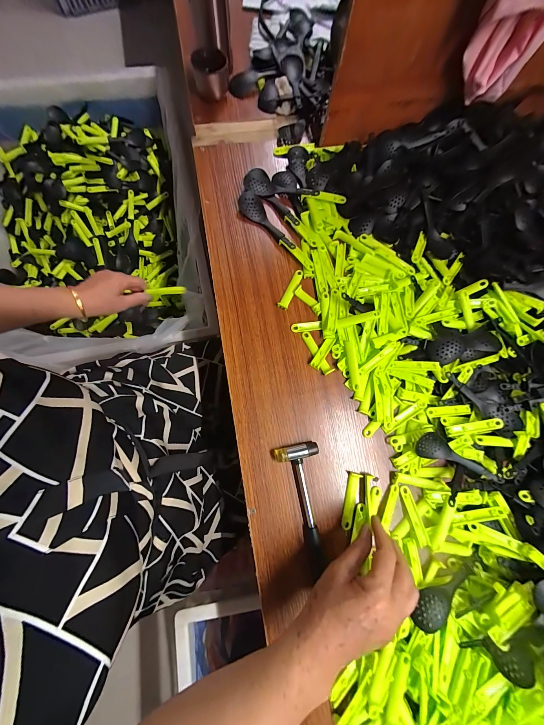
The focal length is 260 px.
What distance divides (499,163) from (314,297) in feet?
1.289

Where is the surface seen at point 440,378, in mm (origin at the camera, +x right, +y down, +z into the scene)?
(251, 24, 393)

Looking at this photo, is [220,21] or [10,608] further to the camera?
[220,21]

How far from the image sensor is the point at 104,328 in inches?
31.29

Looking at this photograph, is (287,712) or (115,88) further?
(115,88)

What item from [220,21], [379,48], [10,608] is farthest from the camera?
[220,21]

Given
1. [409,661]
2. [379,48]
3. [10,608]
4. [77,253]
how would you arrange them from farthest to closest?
[77,253]
[379,48]
[409,661]
[10,608]

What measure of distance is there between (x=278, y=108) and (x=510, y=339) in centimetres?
57.9

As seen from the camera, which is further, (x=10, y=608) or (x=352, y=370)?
(x=352, y=370)

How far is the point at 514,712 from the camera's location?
0.295 meters

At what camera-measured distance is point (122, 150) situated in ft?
2.560

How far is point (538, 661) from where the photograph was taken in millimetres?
315

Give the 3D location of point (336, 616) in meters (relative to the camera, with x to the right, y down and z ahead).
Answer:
(0.064, 0.255, 0.265)

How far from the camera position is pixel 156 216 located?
834mm

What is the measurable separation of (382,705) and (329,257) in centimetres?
59.8

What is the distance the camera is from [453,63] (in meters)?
0.405

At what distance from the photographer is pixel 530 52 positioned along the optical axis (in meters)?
0.375

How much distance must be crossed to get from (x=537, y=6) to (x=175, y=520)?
808 mm

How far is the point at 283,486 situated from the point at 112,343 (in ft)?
1.635

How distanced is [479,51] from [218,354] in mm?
611

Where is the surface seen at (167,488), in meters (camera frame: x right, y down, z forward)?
(-0.146, 0.176, 0.369)

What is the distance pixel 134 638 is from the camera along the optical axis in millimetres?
406

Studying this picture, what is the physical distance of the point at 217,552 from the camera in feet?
1.532
